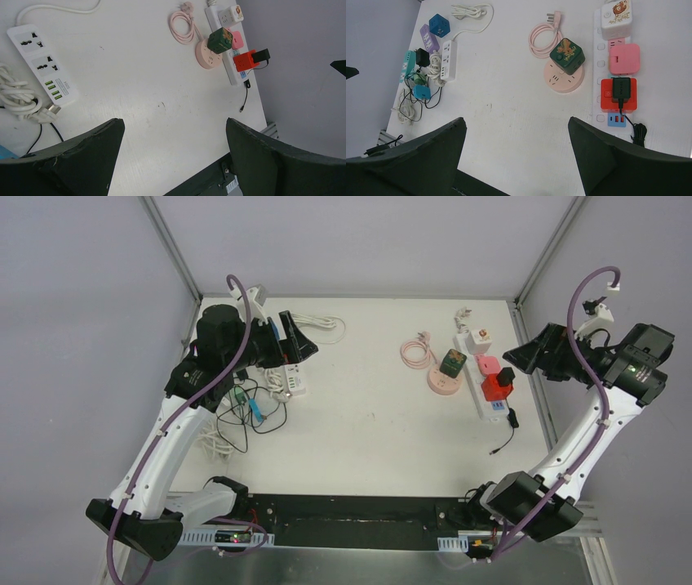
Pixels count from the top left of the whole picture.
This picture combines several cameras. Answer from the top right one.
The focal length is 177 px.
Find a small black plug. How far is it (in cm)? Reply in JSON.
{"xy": [622, 89], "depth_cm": 27.3}
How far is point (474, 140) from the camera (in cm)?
57.7
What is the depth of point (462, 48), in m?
0.689
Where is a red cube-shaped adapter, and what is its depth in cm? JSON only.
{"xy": [607, 98], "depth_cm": 32.2}
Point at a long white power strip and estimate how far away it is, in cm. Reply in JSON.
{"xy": [599, 46], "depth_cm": 40.4}
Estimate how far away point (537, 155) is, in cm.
46.1
